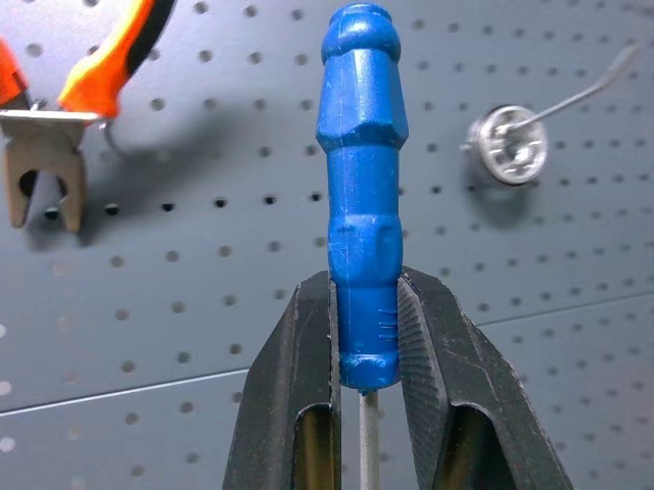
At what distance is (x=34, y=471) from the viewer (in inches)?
7.94

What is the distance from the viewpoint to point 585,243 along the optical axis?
29.7cm

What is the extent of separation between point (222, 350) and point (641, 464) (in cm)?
34.9

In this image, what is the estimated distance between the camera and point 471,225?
26.7cm

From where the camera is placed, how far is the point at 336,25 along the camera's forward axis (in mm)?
100

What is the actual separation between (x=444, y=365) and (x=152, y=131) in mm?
205

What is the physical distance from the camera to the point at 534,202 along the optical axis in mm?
282

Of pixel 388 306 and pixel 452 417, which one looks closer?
pixel 452 417

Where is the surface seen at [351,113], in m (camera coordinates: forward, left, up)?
(0.094, -0.006, 0.031)

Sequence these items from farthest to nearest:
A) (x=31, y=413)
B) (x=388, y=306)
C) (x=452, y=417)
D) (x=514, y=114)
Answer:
(x=514, y=114) > (x=31, y=413) > (x=388, y=306) > (x=452, y=417)

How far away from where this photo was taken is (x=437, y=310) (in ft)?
0.260

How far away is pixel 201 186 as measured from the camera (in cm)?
22.2

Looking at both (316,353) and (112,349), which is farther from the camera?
(112,349)

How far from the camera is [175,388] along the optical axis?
21.9cm

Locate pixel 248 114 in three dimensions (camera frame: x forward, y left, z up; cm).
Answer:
(23.1, 4.5, 7.6)

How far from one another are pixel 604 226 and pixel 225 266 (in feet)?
0.924

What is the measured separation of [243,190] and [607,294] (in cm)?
28.4

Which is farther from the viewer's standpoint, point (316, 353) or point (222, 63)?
point (222, 63)

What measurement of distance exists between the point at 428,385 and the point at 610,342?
32.0 centimetres

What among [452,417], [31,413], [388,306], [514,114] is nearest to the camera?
[452,417]

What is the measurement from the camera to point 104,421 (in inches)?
8.27

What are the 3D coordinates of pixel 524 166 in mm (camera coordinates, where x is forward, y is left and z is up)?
(259, -129, 52)

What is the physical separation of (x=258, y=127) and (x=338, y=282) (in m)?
0.163
